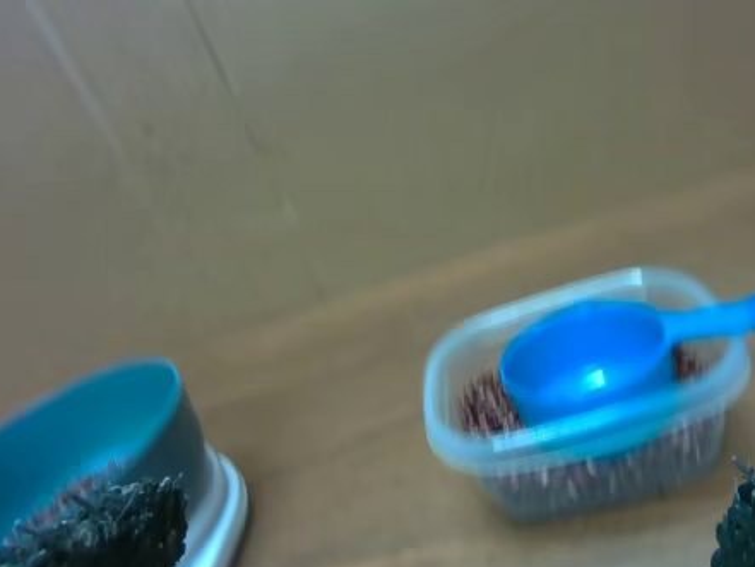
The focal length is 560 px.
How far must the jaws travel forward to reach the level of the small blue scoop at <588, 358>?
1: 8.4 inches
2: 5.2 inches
1: 8.4 inches
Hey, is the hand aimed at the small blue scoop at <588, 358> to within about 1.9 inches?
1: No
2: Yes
1: No
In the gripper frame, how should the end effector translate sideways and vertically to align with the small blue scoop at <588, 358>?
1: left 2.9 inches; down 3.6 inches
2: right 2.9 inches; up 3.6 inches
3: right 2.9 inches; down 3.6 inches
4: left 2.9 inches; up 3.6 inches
3: right 2.9 inches; down 3.6 inches
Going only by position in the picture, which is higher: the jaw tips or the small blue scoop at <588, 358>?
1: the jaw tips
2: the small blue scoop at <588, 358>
2: the small blue scoop at <588, 358>
